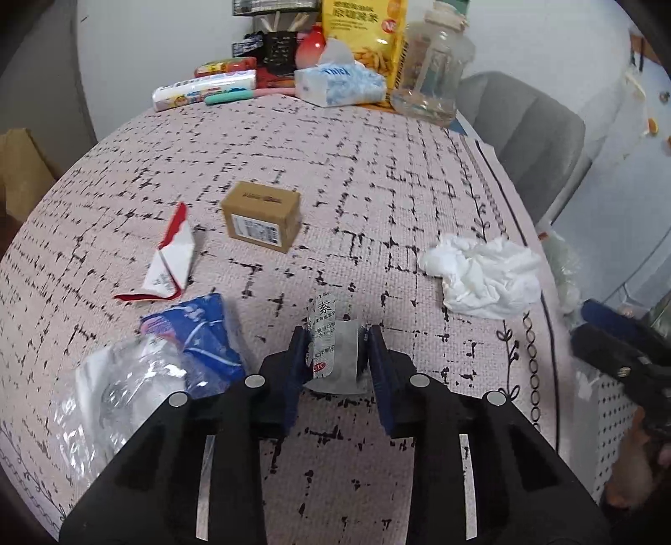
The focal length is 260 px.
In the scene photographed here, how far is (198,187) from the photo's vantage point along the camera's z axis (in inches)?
7.89

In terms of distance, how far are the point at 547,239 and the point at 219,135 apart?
1.089m

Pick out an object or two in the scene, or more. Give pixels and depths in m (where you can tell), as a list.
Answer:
- clear plastic jar (432,71)
- patterned tablecloth (377,188): 0.221 m
- small cardboard box (262,218): 0.145 m
- silver printed sachet (325,323): 0.117 m
- torn red-and-white wrapper (167,260): 0.143 m
- tissue box (335,84): 0.311 m

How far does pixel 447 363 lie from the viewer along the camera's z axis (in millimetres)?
132

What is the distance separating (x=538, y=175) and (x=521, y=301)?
0.543m

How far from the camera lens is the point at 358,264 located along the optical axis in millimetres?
168

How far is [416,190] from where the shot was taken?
22.9 cm

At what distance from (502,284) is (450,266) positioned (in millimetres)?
35

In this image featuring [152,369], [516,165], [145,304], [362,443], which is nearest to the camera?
[152,369]

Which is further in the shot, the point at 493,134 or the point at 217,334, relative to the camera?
the point at 493,134

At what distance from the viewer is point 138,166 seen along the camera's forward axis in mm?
221

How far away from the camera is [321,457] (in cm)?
9.8

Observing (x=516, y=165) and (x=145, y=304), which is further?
(x=516, y=165)

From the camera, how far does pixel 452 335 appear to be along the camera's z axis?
144 mm

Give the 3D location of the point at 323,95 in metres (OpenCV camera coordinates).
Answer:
(-0.018, -0.257, 0.323)

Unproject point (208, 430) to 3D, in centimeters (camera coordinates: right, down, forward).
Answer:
(-4.0, 5.1, 6.2)

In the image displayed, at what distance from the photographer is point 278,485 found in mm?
86

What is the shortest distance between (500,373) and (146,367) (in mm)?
190
